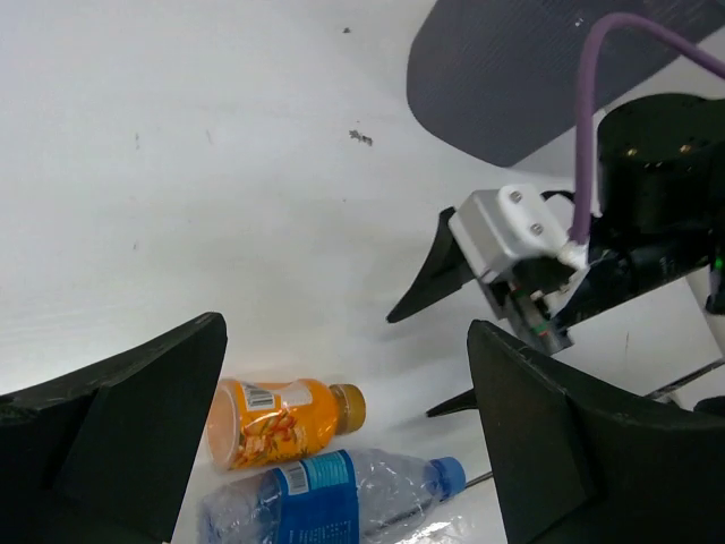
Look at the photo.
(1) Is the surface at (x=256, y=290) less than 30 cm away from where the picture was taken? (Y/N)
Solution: N
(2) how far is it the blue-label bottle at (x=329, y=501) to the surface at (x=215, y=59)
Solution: Estimated: 43.4 cm.
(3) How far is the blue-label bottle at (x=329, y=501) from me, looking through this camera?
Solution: It's about 31.7 cm away.
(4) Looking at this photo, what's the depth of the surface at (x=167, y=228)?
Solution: Somewhere near 37.7 cm.
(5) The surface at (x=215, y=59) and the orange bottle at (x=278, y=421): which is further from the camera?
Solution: The surface at (x=215, y=59), it's more distant.
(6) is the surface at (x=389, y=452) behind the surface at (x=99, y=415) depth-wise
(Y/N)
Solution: Y
